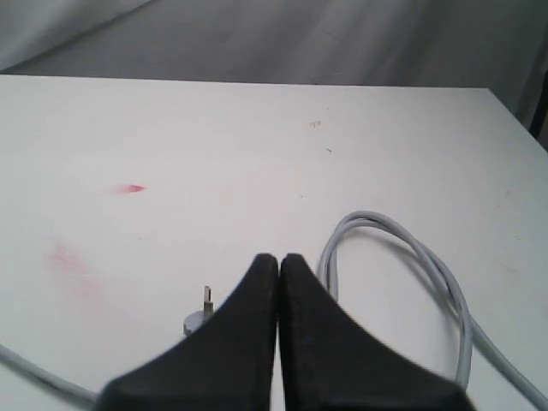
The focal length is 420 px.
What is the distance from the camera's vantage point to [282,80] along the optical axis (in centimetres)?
96.2

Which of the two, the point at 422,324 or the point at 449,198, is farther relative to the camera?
the point at 449,198

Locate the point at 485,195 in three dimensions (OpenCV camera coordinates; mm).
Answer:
(220, 9, 442)

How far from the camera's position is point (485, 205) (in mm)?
431

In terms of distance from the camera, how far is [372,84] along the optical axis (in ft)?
3.201

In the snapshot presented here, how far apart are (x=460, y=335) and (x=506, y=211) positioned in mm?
174

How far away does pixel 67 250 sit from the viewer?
364 mm

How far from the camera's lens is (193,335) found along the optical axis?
0.245 feet

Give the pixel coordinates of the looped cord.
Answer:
[428, 266]

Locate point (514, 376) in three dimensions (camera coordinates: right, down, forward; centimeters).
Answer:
(15.8, 12.5, 28.0)

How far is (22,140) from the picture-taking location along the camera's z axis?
0.507 meters

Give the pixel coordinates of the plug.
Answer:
(201, 312)

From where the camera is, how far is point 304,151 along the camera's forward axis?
0.506 metres

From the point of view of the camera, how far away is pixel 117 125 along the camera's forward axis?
545mm

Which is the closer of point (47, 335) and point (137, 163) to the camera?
point (47, 335)

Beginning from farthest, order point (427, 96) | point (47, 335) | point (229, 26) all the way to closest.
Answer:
1. point (229, 26)
2. point (427, 96)
3. point (47, 335)

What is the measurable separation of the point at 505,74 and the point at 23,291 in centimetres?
103.3

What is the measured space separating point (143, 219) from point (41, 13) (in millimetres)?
700

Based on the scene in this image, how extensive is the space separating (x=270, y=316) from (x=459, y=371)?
0.251m
